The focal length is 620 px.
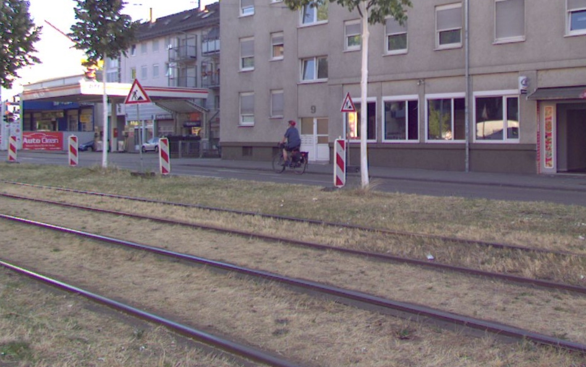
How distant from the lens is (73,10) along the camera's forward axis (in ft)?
62.8

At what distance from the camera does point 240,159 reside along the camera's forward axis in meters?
31.8

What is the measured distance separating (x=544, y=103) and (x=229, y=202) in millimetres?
12524

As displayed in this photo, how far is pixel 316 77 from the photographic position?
1096 inches

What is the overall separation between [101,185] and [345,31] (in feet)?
42.9

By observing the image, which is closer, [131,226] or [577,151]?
[131,226]

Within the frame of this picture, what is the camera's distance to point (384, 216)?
405 inches

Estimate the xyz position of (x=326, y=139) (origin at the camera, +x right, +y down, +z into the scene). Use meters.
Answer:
(1.65, -2.10, 30.17)

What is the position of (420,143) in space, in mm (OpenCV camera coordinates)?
(4999, -1491, 23685)

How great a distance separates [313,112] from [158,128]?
42073mm

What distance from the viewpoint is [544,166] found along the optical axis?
66.7 ft

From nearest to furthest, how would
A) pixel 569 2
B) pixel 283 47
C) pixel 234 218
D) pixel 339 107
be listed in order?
pixel 234 218 → pixel 569 2 → pixel 339 107 → pixel 283 47

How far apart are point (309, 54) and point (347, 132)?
4083 mm

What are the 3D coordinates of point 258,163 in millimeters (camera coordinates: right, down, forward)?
(-1648, -1006, 30732)

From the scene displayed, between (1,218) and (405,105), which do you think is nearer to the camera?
(1,218)

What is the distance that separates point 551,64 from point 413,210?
11920 mm

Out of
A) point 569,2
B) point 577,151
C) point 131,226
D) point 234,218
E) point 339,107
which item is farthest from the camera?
point 339,107

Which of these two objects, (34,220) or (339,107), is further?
(339,107)

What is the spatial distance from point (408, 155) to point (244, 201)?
12.6 metres

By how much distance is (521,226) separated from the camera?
8669 mm

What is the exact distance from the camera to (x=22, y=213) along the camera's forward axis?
1174cm

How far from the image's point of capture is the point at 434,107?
28.5 meters

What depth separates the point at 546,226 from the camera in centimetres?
861
